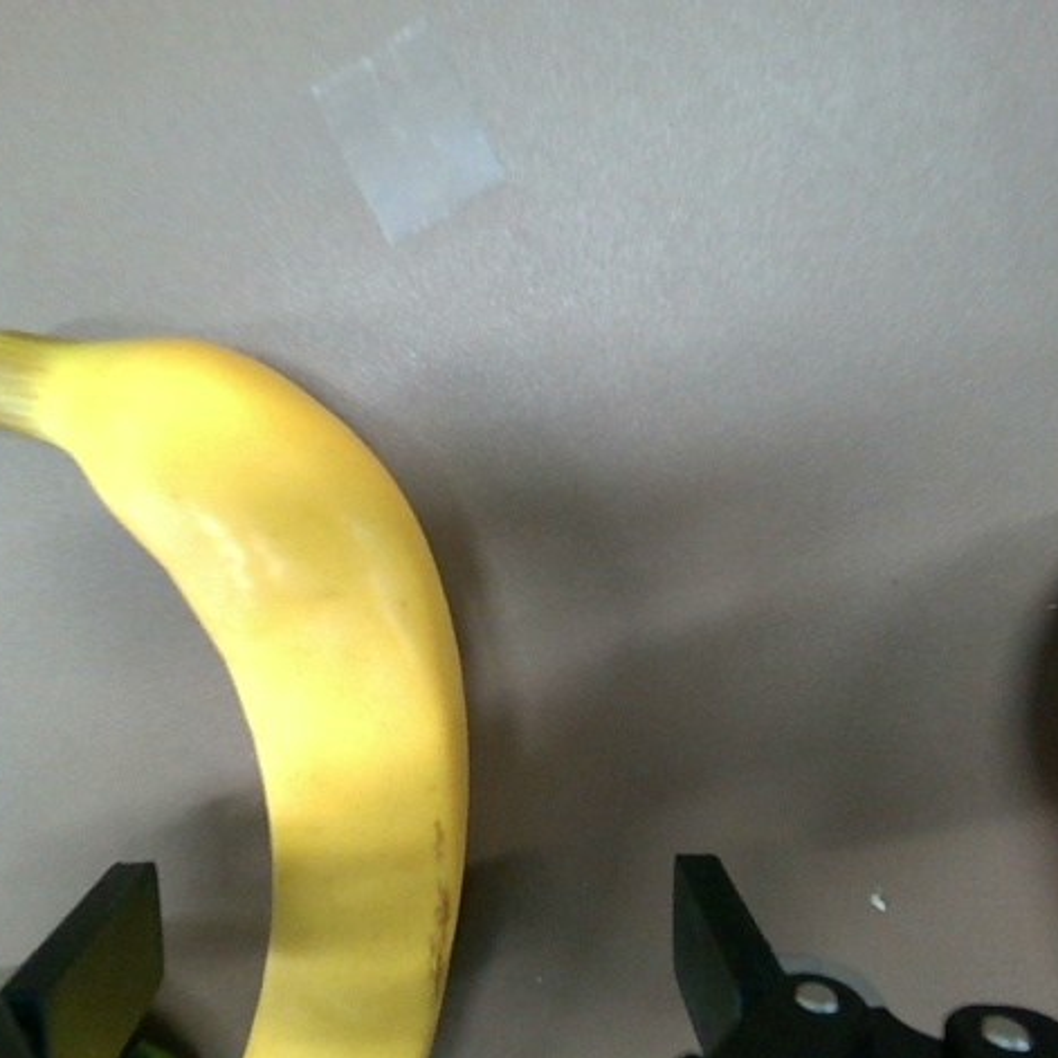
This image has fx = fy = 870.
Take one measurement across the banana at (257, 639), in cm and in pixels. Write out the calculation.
Actual size ≈ 12.6 cm
Edge pixels: (126, 342), (433, 1034)
Size in pixels = √((433 - 126)² + (1034 - 342)²) = 757 px
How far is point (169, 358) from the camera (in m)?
0.139
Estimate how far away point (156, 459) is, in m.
0.134
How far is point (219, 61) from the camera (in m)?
0.146
